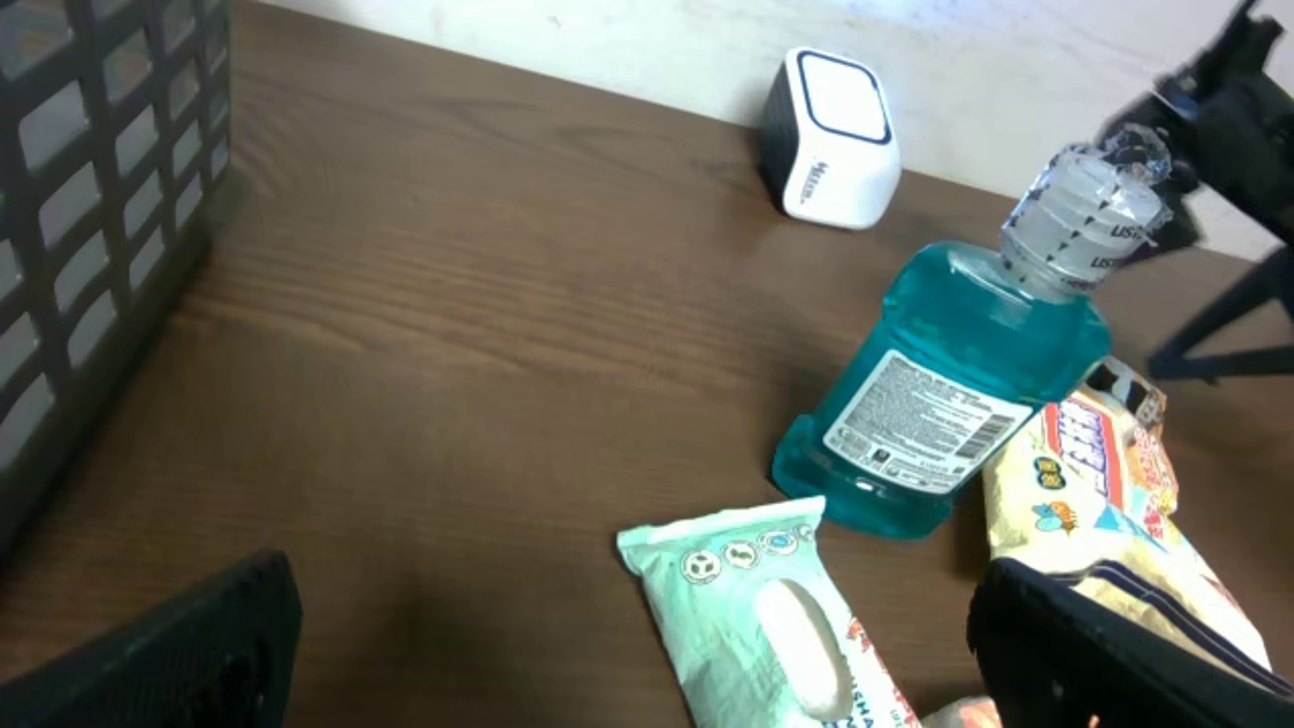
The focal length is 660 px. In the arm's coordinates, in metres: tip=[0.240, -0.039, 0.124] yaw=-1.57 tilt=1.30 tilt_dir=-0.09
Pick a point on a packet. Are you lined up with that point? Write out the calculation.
Packet: pixel (771, 650)
Where the gripper would land, going straight down: below the picture
Error right in the picture ≈ 0.072 m
Error up in the picture ≈ 0.044 m
Picture right, in the arm's axes = (cos(yaw), sin(yaw)) = (cos(-1.57), sin(-1.57)) = (0.001, -1.000)
Picture up, in the arm's axes = (-sin(yaw), cos(yaw)) = (1.000, 0.001)
Move = error right × picture right + error up × picture up = 0.072 × (0.001, -1.000) + 0.044 × (1.000, 0.001) = (0.044, -0.072) m
Goal = tip + move = (0.240, -0.039) + (0.044, -0.072) = (0.284, -0.111) m
Distance to move = √(0.044² + (-0.072)²) = 0.084 m
Lined up (within 0.02 m)? 0.084 ≥ 0.02, so no
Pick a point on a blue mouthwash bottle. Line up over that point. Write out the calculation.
Blue mouthwash bottle: pixel (985, 342)
Where the gripper would land, going straight down: below the picture
Error right in the picture ≈ 0.125 m
Error up in the picture ≈ 0.122 m
Picture right, in the arm's axes = (cos(yaw), sin(yaw)) = (cos(-1.57), sin(-1.57)) = (0.001, -1.000)
Picture up, in the arm's axes = (-sin(yaw), cos(yaw)) = (1.000, 0.001)
Move = error right × picture right + error up × picture up = 0.125 × (0.001, -1.000) + 0.122 × (1.000, 0.001) = (0.122, -0.125) m
Goal = tip + move = (0.240, -0.039) + (0.122, -0.125) = (0.362, -0.164) m
Distance to move = √(0.122² + (-0.125)²) = 0.175 m
Already lined up (within 0.02 m)? 0.175 ≥ 0.02, so no
